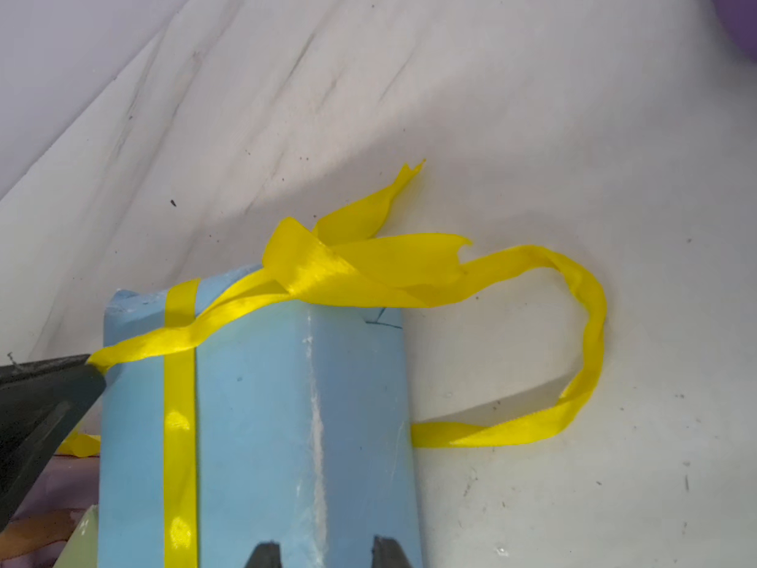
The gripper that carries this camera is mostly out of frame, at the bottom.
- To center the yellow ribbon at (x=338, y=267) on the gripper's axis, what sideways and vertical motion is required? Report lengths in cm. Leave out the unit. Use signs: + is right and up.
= 0.4, 4.5
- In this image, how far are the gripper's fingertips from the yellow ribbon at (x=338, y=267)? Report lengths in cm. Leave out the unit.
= 8.0
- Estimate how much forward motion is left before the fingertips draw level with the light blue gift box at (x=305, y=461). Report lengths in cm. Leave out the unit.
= 4.0
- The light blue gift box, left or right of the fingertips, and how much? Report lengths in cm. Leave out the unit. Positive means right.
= -0.6
